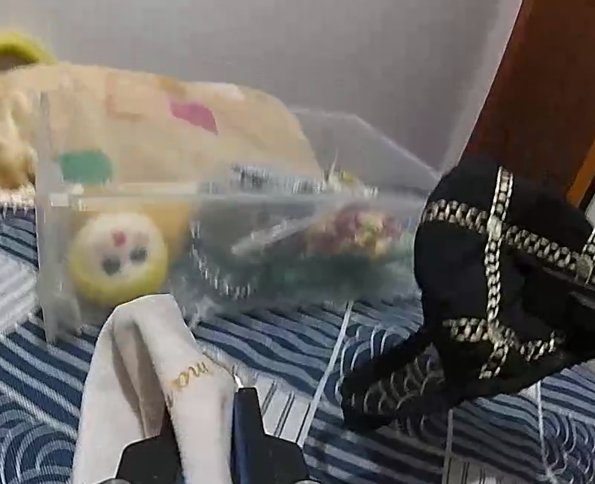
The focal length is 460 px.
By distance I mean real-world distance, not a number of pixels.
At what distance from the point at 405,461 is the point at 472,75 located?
2.37 meters

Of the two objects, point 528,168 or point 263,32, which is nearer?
point 263,32

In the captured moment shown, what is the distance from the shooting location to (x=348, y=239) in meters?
0.24

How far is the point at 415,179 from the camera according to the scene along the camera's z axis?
1.082ft

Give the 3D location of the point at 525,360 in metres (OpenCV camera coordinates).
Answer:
(0.087, 0.041, 0.154)

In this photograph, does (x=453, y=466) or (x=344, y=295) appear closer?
(x=453, y=466)

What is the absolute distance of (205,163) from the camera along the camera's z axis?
2.154ft

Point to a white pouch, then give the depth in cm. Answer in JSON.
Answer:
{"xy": [140, 403], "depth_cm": 12.2}

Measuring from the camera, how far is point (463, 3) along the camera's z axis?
187.1 cm

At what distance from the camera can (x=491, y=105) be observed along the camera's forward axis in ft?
7.06

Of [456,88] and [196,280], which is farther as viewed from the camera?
[456,88]

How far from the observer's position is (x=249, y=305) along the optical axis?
0.24m

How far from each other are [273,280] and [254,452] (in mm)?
149

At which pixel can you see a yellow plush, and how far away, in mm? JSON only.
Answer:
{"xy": [117, 261], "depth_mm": 184}

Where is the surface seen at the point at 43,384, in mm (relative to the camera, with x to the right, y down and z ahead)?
(-107, 60, 167)

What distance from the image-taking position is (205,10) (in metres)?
1.40

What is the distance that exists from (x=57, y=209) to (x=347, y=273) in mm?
161

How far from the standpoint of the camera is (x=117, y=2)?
48.68 inches

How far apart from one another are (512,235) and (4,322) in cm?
23.3
